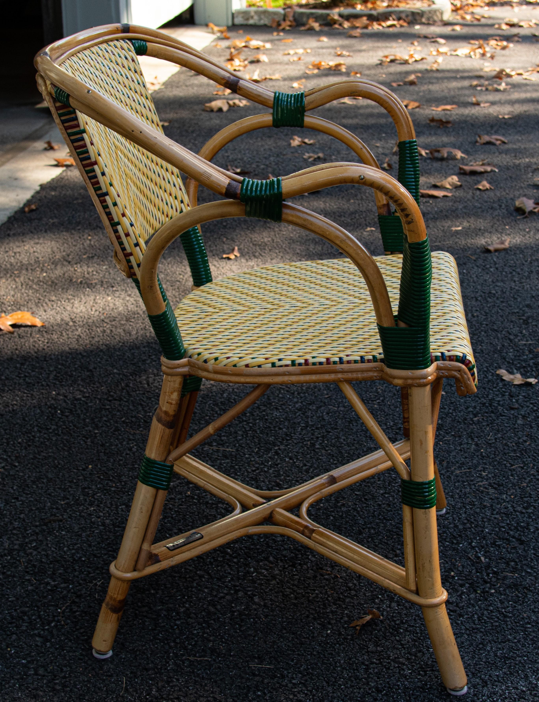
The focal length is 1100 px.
the curved chair arm at (288, 217) camera depth - 1.3 m.
camera distance difference the point at (76, 545) vs the green wrapped joint at (410, 312) - 0.4 m.
3D dist the green wrapped joint at (410, 312) to the chair leg at (431, 545) - 0.3 m.
the chair leg at (431, 545) distance from lens - 1.4 m.
measured depth of the rattan armchair at (266, 335) - 1.5 m.
the point at (492, 518) depth - 1.8 m.
depth of the point at (54, 479) - 1.9 m.
the point at (291, 559) depth value - 1.7 m.
